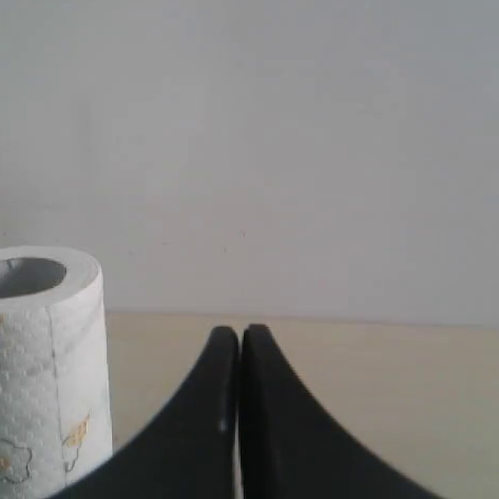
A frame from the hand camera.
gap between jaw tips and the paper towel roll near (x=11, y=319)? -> The paper towel roll near (x=11, y=319) is 5.3in away.
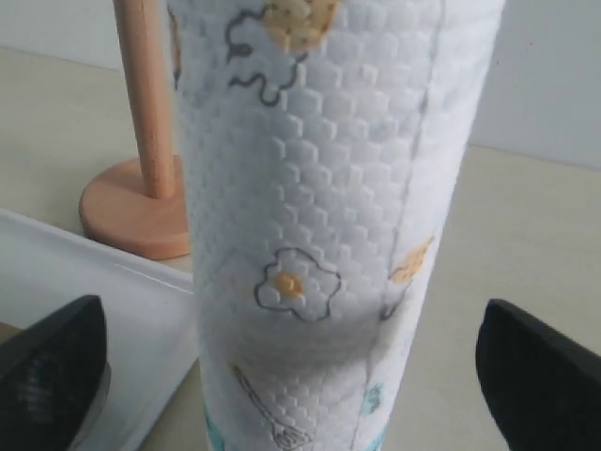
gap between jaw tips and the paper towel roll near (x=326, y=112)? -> The paper towel roll near (x=326, y=112) is 2.3in away.
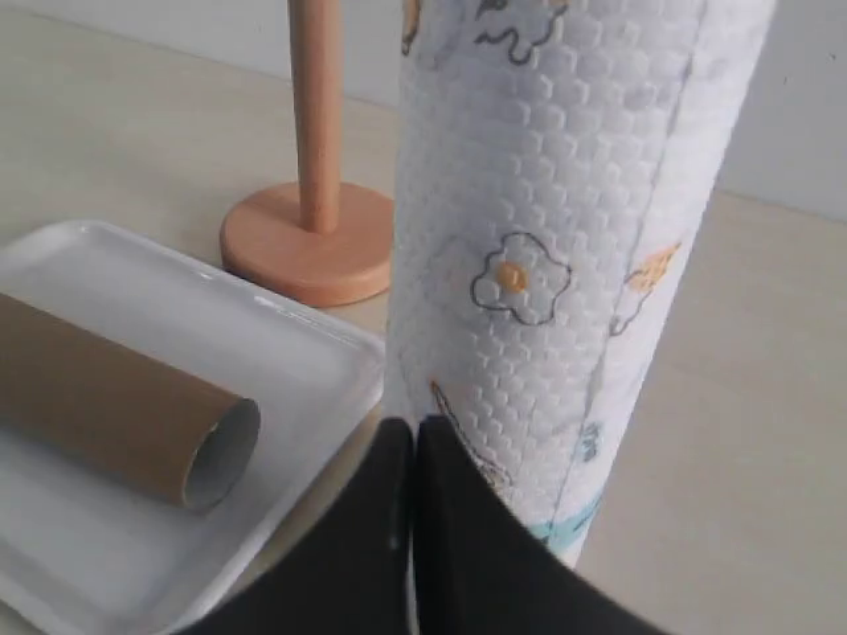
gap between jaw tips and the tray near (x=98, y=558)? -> The tray near (x=98, y=558) is 8.3in away.
